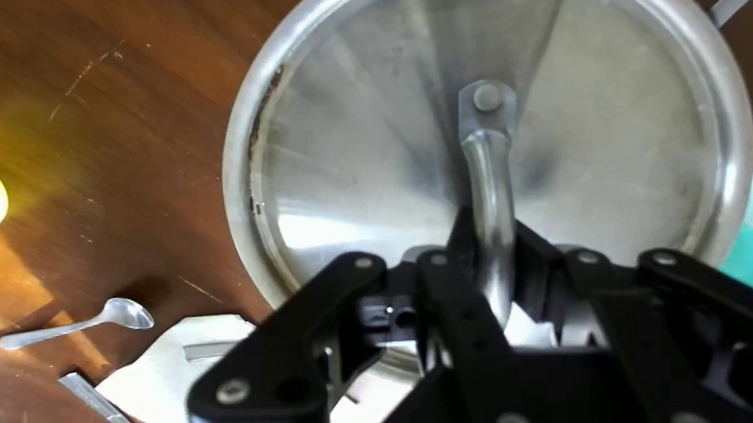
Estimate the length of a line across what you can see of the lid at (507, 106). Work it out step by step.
Actual size ≈ 17.2 cm
Endpoints: (227, 133), (743, 84)
Apparent size = sqrt((743 - 227)^2 + (133 - 84)^2) = 518 px
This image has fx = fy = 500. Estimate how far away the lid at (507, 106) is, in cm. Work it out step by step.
Depth = focal length * actual size / apparent size = 500 * 17.2 / 518 = 16.6 cm
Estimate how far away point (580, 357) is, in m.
0.09
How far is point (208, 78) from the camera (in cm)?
30.0
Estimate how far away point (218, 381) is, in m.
0.09
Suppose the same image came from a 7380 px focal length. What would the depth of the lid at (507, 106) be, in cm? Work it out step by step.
Depth = focal length * actual size / apparent size = 7380 * 17.2 / 518 = 245.1 cm
